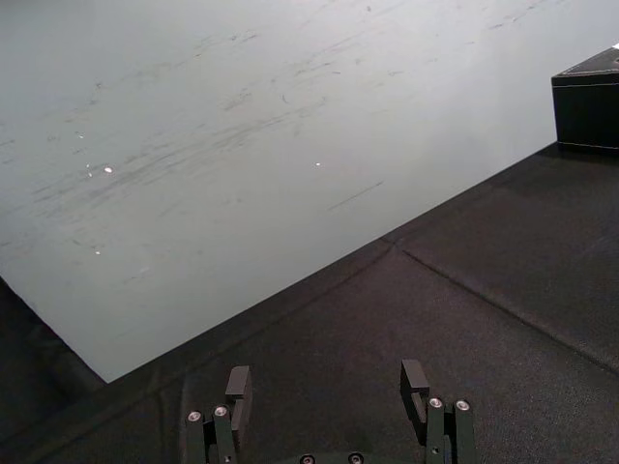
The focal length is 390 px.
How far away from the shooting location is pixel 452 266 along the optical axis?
43.4 centimetres

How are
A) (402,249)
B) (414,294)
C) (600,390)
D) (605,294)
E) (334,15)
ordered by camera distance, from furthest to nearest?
(334,15), (402,249), (414,294), (605,294), (600,390)

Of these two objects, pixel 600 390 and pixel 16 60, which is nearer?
pixel 600 390

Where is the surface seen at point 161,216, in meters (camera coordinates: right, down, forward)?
(-0.248, -0.026, 0.627)

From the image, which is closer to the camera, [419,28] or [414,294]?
[414,294]

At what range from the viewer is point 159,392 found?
17.94 inches

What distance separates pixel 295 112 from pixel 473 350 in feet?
1.49

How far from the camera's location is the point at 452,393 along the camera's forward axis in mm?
291

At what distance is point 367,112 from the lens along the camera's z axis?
65.6cm

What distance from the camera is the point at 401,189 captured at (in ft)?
2.35

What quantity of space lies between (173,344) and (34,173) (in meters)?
0.36

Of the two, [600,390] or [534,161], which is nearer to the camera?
[600,390]

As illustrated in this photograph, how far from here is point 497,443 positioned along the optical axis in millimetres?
245

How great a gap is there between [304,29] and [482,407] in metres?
0.57

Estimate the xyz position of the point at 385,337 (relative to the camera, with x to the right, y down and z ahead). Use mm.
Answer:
(72, 105, 382)

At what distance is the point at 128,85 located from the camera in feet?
1.89

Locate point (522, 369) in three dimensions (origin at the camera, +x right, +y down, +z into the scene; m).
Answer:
(0.158, 0.104, 0.287)

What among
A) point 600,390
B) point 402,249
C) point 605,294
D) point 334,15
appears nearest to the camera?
point 600,390

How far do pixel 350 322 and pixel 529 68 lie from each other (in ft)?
2.06

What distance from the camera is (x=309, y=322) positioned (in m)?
0.45

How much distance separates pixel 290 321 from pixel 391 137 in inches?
15.32

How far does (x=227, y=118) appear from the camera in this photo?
23.93 inches

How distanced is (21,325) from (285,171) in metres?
0.49
